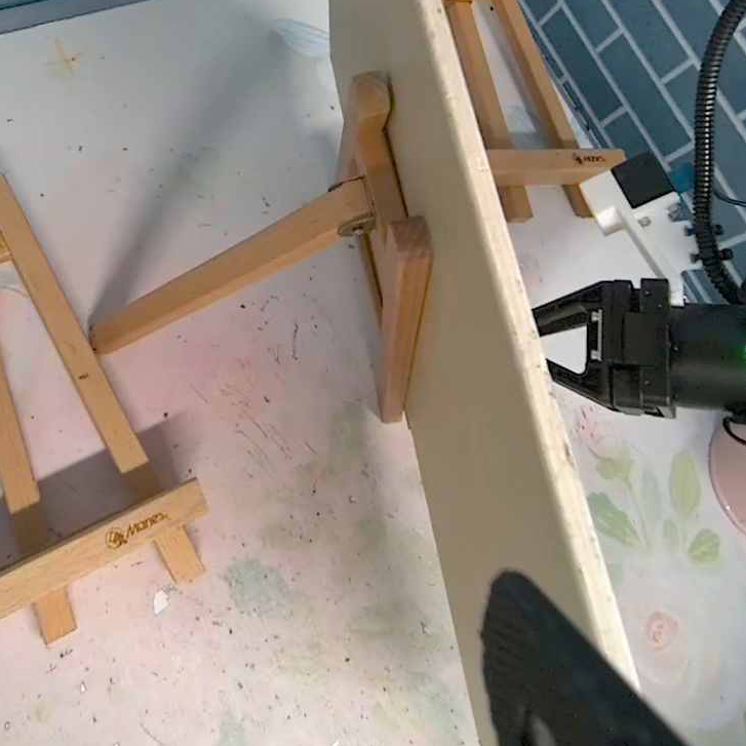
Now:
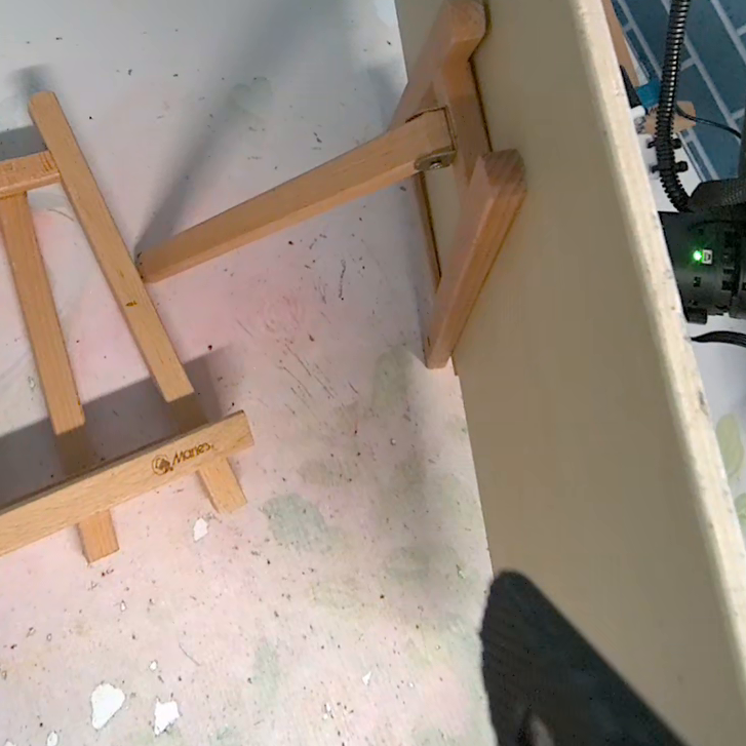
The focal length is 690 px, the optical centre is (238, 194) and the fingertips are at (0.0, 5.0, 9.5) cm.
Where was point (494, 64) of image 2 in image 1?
[400, 136]
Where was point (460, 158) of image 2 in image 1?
[378, 224]
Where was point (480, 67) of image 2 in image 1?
[392, 138]
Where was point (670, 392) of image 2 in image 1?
[540, 446]
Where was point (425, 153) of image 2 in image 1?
[347, 220]
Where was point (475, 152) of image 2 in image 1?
[389, 219]
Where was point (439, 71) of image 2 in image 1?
[357, 142]
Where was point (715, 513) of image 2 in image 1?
[586, 557]
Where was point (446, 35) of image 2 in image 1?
[355, 111]
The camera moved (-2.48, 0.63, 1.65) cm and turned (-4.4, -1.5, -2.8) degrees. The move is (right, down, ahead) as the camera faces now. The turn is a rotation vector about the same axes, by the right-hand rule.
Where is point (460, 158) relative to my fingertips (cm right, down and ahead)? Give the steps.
Match in image 1: (378, 224)
Lens distortion: small
Without the rotation = (378, 224) rotated by (4.4, 1.5, 2.8) degrees = (396, 178)
Disparity in x = 396 − 460 = -64 px
Pixels from centre = 396 − 238 = 158 px
Depth = (focal length × move right − pixels from centre × move ahead) ÷ disparity = (690 × (-2.48) − 158 × 1.65) ÷ (-64) = (-1711.2 − 260.7) ÷ (-64) = -1971.9 ÷ (-64) = 30.8 cm
Right of the camera = (x − centre x) × depth ÷ focal length = (460 − 238) × 30.8 ÷ 690 = 9.9 cm
Down from the camera = (y − centre y) × depth ÷ focal length = (158 − 194) × 30.8 ÷ 690 = -1.6 cm
Offset = (right, down, depth) − fingertips = (9.9, -1.6, 30.8) − (0.0, 5.0, 9.5) = (9.9, -6.6, 21.3) cm
Would the fingertips close on that exact spot? no
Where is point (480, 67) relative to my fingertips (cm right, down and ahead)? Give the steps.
Match in image 1: (392, 138)
Lens distortion: small
Without the rotation = (392, 138) rotated by (4.4, 1.5, 2.8) degrees = (416, 92)
Disparity in x = 416 − 480 = -64 px
Pixels from centre = 416 − 238 = 178 px
Depth = (focal length × move right − pixels from centre × move ahead) ÷ disparity = (690 × (-2.48) − 178 × 1.65) ÷ (-64) = (-1711.2 − 293.7) ÷ (-64) = -2004.9 ÷ (-64) = 31.3 cm
Right of the camera ≈ 11.0 cm
Down from the camera ≈ -5.4 cm
Offset = (right, down, depth) − fingertips = (11.0, -5.4, 31.3) − (0.0, 5.0, 9.5) = (11.0, -10.4, 21.8) cm
Would the fingertips close on that exact spot? no
